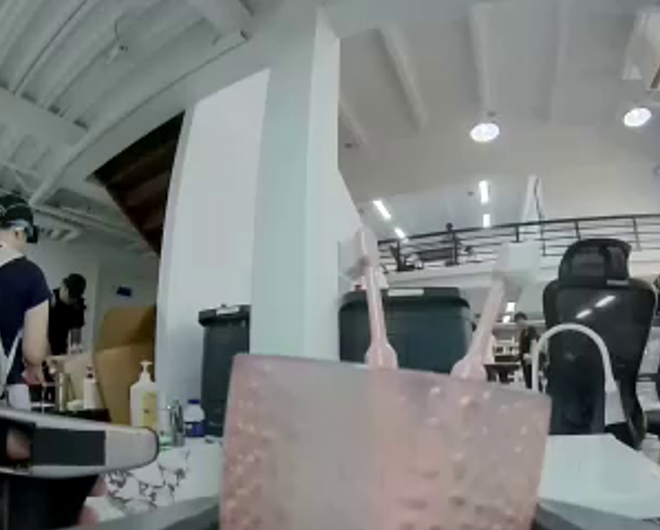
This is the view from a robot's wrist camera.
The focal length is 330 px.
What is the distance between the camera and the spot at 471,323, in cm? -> Approx. 123 centimeters
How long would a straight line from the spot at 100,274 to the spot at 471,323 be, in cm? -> Approx. 438 centimeters
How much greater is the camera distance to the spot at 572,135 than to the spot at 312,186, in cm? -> Approx. 379 centimeters
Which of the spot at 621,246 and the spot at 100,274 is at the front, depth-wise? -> The spot at 621,246
